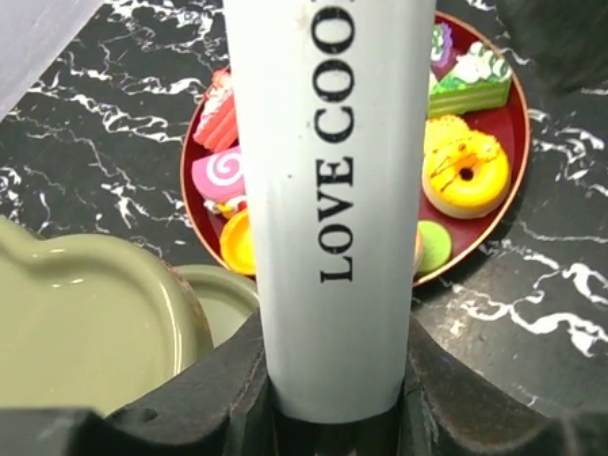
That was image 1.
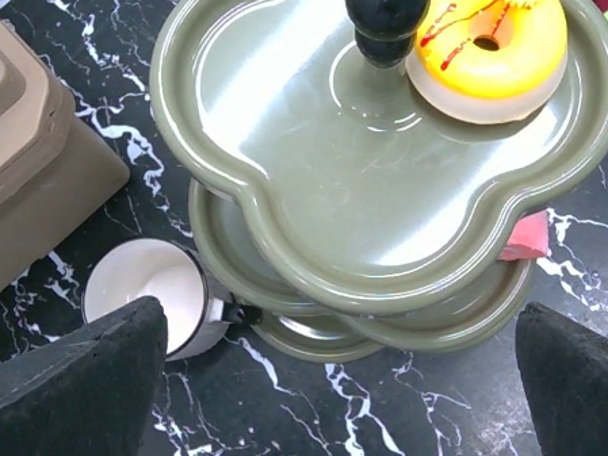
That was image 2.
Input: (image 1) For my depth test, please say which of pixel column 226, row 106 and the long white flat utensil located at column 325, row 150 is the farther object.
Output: The more distant is pixel column 226, row 106.
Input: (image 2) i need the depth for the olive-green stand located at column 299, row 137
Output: 26.0 centimeters from the camera.
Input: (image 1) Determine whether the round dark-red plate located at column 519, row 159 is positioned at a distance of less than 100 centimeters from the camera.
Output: Yes
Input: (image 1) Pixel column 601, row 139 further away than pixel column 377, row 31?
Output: Yes
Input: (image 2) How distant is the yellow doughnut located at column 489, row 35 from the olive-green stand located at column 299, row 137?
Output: Around 9.0 centimeters, point to point.
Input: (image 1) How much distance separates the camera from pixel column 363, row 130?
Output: That's 7.0 centimeters.
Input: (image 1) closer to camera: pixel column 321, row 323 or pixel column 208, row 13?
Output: Pixel column 321, row 323 is closest.
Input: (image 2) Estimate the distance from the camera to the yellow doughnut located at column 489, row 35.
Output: I'd say 23.8 centimeters.
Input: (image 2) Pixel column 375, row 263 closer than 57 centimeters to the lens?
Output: Yes
